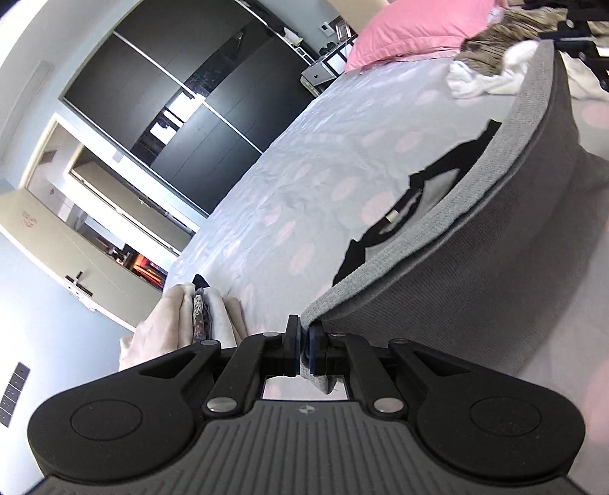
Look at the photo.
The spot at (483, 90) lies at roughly sixteen inches from the camera.
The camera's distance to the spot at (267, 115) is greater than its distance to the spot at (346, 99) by forty-eight inches.
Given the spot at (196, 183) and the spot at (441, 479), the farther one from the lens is the spot at (196, 183).
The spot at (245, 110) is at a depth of eighty-seven inches.
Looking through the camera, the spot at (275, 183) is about thirty-eight inches away.
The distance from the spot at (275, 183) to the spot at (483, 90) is twenty-nine inches.
